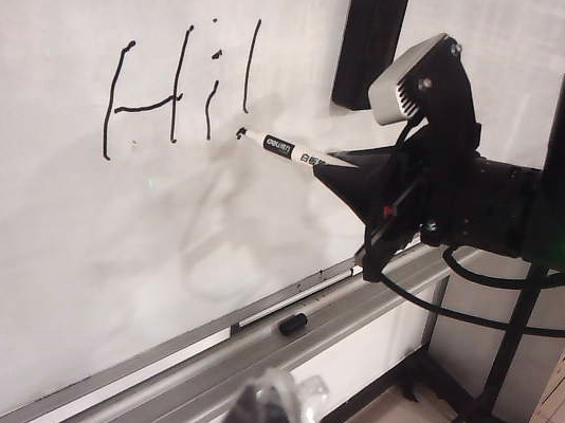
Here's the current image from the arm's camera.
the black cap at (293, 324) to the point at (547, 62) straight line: 59.3cm
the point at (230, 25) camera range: 35.6cm
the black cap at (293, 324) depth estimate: 55.1cm
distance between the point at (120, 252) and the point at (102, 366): 11.6cm
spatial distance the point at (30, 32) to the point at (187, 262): 22.6cm
